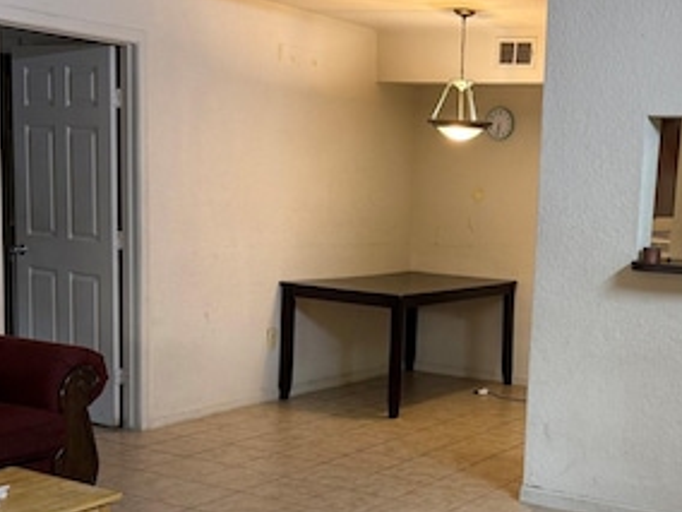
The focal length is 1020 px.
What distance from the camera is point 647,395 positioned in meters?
3.86

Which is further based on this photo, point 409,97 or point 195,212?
point 409,97

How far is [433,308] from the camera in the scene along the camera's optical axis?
277 inches

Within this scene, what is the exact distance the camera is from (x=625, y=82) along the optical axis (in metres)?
3.85

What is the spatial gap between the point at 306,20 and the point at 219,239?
1.40 metres

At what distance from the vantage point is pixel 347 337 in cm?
666

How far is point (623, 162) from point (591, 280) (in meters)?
0.48

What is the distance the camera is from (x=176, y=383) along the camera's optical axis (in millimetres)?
5528

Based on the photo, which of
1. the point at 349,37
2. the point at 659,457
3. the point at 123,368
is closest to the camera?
the point at 659,457

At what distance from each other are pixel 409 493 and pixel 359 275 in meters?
2.48

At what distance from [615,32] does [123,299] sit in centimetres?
280

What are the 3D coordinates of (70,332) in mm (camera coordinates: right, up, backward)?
(-1370, -409, -5554)

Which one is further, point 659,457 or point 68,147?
point 68,147

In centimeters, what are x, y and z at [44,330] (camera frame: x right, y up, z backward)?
(-154, -41, -571)

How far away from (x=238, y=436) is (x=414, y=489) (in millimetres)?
1218

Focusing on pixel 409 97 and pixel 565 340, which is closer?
pixel 565 340

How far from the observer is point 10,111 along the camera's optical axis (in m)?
5.91

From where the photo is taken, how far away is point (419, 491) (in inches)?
171

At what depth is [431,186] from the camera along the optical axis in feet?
23.0

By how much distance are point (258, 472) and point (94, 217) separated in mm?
1614

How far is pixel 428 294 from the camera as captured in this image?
581 centimetres

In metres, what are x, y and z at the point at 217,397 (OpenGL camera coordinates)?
(-0.67, -0.79, -5.77)

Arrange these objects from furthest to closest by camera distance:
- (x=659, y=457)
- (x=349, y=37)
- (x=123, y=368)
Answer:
(x=349, y=37)
(x=123, y=368)
(x=659, y=457)
